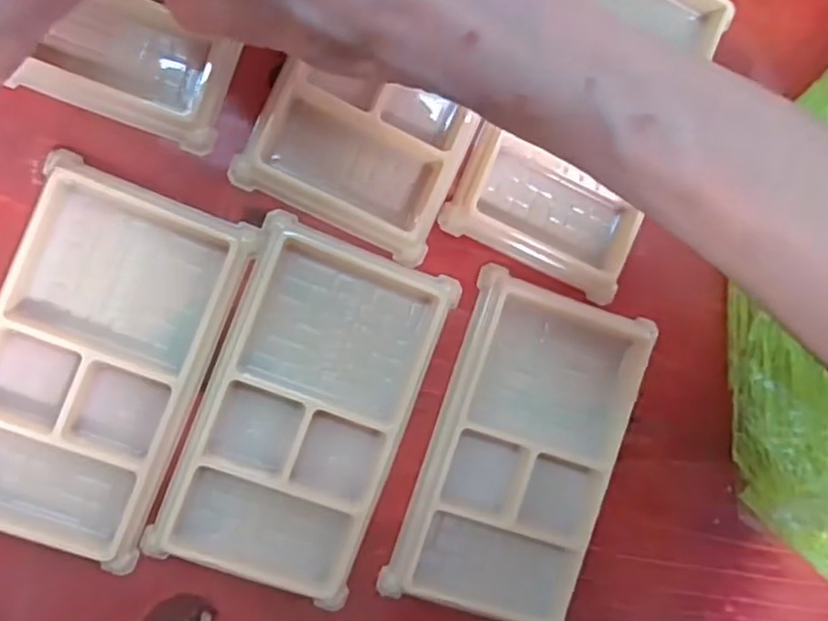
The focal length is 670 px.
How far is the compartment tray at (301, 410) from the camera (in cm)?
25.4
